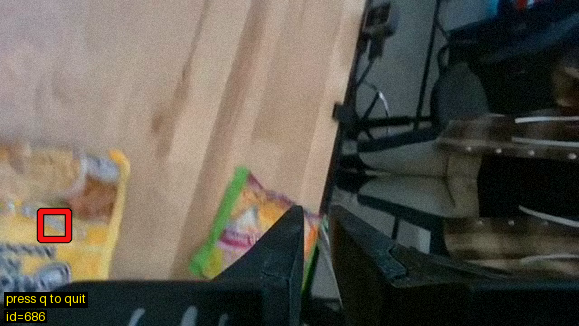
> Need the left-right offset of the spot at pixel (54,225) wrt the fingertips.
17.5 centimeters left
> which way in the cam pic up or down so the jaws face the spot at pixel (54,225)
down
